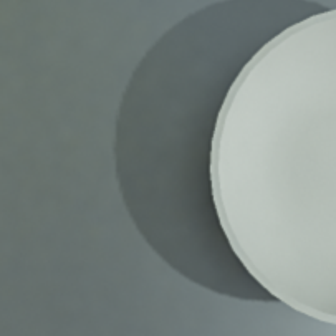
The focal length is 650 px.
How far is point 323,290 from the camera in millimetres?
252

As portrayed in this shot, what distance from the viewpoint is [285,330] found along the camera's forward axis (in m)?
0.267

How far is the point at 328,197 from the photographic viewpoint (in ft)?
0.876

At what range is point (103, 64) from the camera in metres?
0.269

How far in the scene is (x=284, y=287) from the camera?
0.243 m

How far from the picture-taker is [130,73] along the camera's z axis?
10.61 inches
